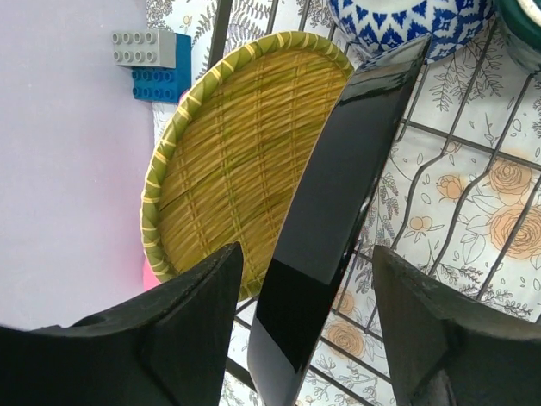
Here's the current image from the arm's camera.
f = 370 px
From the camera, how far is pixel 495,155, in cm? 23.9 centimetres.
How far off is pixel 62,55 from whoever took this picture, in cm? 34.3 centimetres.
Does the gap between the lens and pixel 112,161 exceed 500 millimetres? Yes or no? No.
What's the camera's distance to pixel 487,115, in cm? 23.7 centimetres.
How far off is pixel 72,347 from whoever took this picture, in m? 0.048 metres.
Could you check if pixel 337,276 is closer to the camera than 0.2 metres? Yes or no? Yes.
